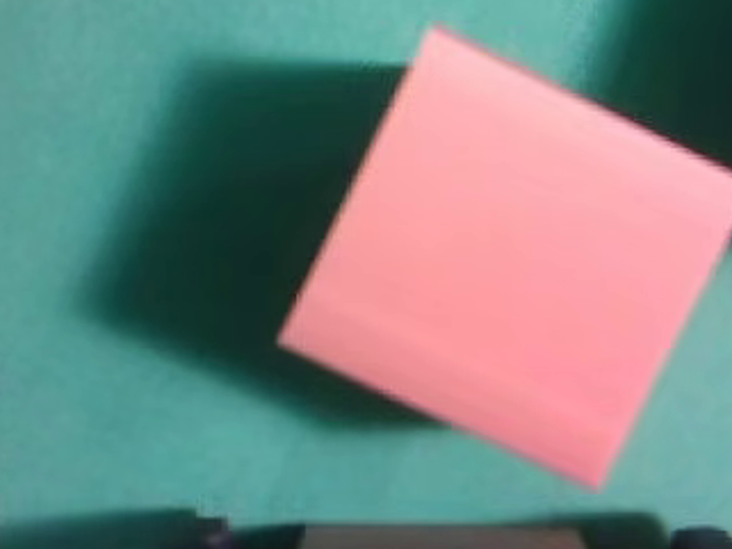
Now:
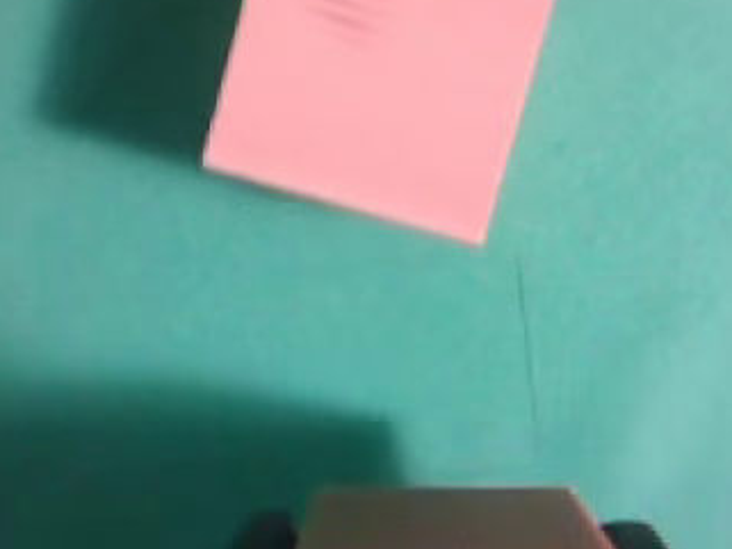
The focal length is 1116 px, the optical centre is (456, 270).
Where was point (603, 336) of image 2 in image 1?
out of view
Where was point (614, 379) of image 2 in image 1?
out of view
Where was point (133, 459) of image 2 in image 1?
out of view
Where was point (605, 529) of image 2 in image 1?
on the gripper
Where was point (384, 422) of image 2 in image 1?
out of view
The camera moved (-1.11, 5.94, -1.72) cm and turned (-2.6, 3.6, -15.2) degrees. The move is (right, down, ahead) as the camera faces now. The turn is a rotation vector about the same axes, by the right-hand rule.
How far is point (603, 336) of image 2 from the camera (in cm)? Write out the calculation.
Same point in image 1: out of view, so can't triangulate
Depth: about 15.1 cm
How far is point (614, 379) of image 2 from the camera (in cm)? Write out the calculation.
Same point in image 1: out of view, so can't triangulate
Depth: about 15.1 cm
